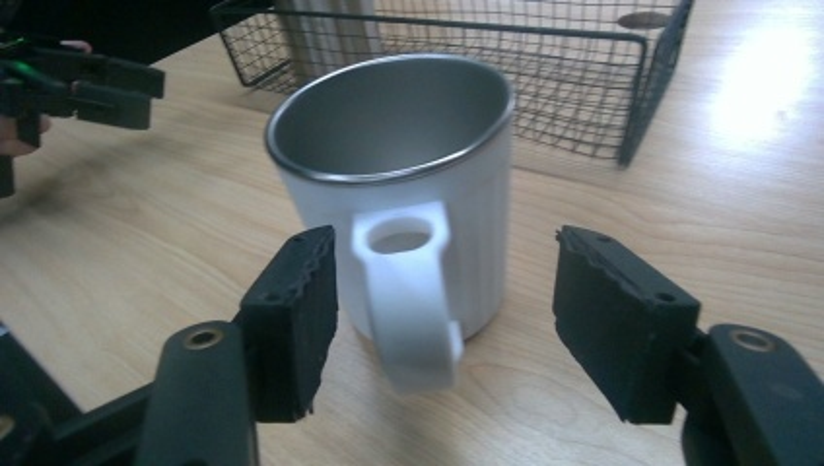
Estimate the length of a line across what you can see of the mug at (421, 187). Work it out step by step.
Physical span ~ 12.3 cm
Opposite edges: (362, 62), (486, 323)
Span in pixels = sqrt((486 - 362)**2 + (323 - 62)**2) = 289 px
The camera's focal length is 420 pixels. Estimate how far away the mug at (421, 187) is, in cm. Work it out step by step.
Depth = focal length * physical span / span in pixels = 420 * 12.3 / 289 = 17.9 cm
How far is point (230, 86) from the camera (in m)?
0.458
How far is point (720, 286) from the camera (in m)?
0.191
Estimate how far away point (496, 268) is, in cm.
17.0
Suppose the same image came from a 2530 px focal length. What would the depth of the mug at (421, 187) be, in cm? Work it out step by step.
Depth = focal length * physical span / span in pixels = 2530 * 12.3 / 289 = 107.7 cm
